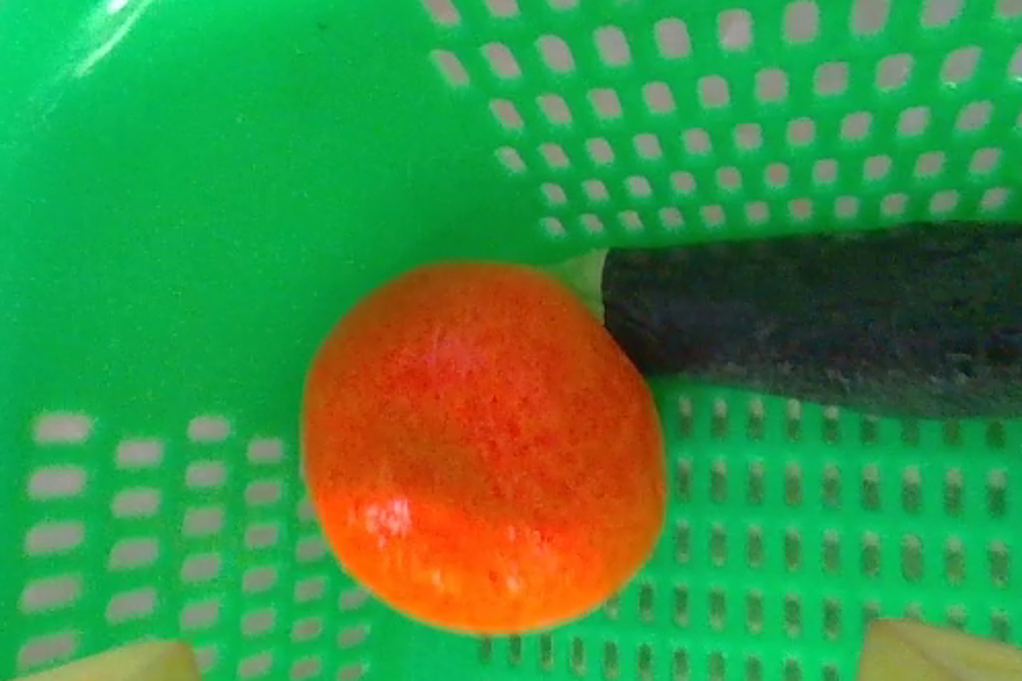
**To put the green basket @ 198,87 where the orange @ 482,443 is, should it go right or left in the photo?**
Right.

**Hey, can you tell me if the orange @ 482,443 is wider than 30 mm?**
Yes.

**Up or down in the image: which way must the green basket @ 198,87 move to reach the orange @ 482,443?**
Down.

